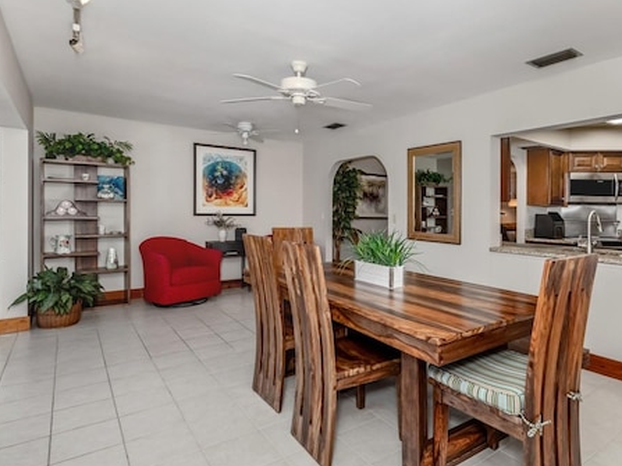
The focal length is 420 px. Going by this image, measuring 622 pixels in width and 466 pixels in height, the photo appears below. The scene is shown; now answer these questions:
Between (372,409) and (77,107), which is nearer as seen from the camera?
(372,409)

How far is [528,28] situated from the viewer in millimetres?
2662

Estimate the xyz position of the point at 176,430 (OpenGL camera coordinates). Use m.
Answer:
(-0.75, -1.11, -2.34)

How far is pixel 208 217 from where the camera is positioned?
6.43 meters

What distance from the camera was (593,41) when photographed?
2.79 metres

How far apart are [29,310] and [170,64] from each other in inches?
119

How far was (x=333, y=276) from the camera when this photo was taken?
2.90 m

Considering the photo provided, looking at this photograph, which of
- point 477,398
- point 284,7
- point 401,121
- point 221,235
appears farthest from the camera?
point 221,235

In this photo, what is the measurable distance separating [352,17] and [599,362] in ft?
10.3

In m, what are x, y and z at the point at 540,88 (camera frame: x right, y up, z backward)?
(2.01, 1.26, -3.57)

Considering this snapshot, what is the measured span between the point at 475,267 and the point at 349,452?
8.85 feet

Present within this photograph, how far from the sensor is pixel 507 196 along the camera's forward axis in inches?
171

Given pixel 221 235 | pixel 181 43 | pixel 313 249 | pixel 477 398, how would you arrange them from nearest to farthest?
pixel 477 398 → pixel 313 249 → pixel 181 43 → pixel 221 235

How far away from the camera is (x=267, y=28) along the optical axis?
281cm

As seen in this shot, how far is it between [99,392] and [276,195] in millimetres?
4524

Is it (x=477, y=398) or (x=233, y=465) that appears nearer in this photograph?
(x=477, y=398)

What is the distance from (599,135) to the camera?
5376 mm

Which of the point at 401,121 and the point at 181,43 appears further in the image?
the point at 401,121

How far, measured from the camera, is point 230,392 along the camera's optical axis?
9.24 feet

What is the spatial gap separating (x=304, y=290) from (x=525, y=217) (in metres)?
4.92

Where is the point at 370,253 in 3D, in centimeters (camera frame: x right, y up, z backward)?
(39, -14, -266)

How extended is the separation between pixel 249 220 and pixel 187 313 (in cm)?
218

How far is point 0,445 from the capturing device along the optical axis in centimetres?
224
